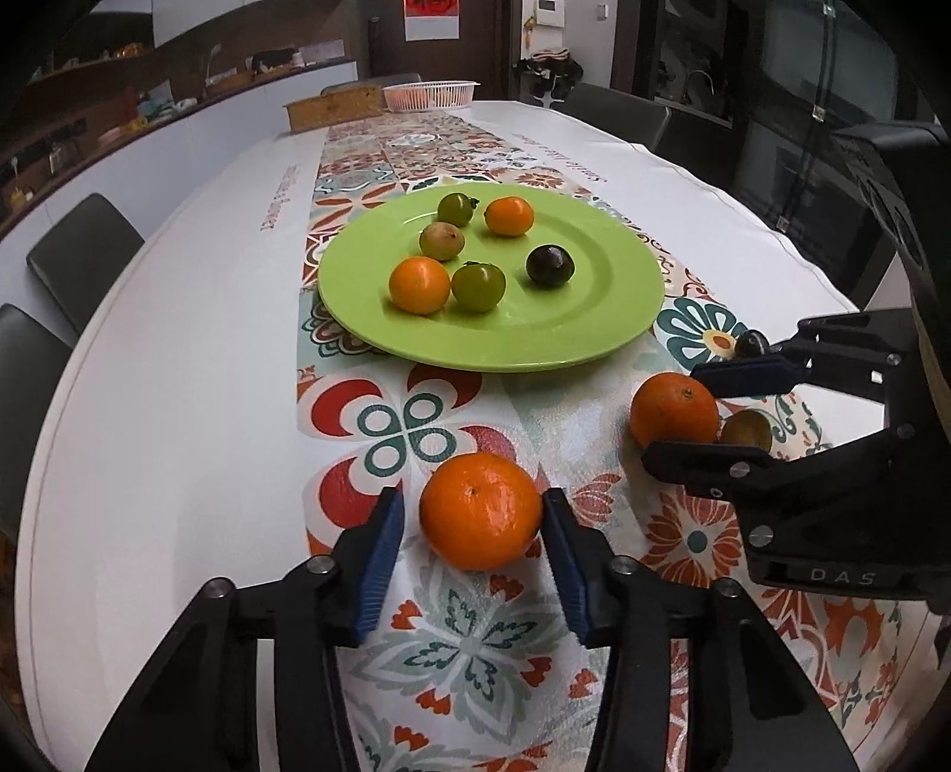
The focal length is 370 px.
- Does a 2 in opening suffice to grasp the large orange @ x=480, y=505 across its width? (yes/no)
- Yes.
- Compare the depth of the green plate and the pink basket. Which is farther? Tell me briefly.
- I think the pink basket.
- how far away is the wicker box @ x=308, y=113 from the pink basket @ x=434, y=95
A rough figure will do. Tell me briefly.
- Estimated: 13 in.
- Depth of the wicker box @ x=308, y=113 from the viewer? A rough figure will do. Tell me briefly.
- Roughly 26 in.
